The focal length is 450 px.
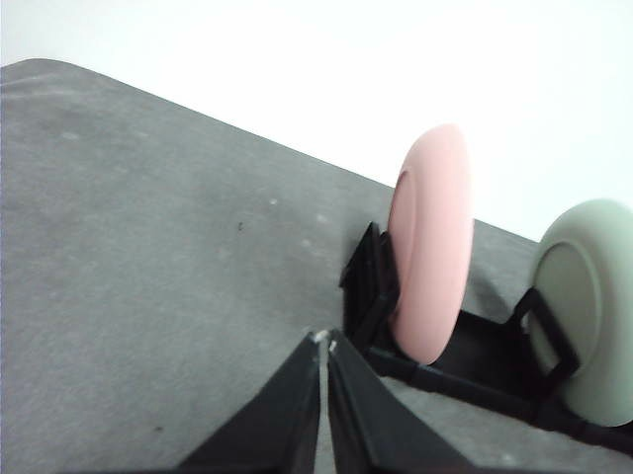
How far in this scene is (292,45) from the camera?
2.187ft

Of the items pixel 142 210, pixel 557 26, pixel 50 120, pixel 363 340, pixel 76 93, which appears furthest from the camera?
pixel 557 26

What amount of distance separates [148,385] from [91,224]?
0.578ft

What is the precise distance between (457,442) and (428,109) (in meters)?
0.511

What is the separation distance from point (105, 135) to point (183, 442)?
0.400 meters

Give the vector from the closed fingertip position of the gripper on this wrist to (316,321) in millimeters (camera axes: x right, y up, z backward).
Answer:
(-8, -47, -285)

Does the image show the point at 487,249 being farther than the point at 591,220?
Yes

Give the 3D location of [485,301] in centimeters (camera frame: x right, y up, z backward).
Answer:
(20.2, -8.1, -56.7)

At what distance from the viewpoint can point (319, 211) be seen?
59.1cm

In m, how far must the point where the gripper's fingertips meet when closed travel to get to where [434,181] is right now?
0.212

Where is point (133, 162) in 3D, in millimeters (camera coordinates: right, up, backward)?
(-216, 85, -510)

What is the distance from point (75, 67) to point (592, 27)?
75.3 cm

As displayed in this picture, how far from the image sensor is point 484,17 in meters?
0.643

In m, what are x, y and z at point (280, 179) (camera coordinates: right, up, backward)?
(-0.061, 0.081, -0.622)

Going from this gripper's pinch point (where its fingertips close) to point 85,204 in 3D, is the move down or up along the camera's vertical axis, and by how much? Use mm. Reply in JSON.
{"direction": "up", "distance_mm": 60}

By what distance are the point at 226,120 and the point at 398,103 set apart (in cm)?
27.5

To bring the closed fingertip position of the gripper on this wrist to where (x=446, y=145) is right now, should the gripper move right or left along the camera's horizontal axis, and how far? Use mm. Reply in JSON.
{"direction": "right", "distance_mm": 86}

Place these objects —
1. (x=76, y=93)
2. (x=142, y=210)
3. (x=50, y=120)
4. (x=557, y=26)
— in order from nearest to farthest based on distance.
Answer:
(x=142, y=210) → (x=50, y=120) → (x=76, y=93) → (x=557, y=26)

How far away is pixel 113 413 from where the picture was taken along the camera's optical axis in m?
0.269

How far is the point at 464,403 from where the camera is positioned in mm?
399

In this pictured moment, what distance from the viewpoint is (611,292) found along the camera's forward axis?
0.343 m

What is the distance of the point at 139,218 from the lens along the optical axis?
1.414ft

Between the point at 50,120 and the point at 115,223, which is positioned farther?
the point at 50,120

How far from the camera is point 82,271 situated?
349 mm

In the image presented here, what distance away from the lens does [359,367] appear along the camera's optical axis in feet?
0.324

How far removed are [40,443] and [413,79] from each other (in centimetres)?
63.8

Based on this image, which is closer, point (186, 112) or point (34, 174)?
point (34, 174)
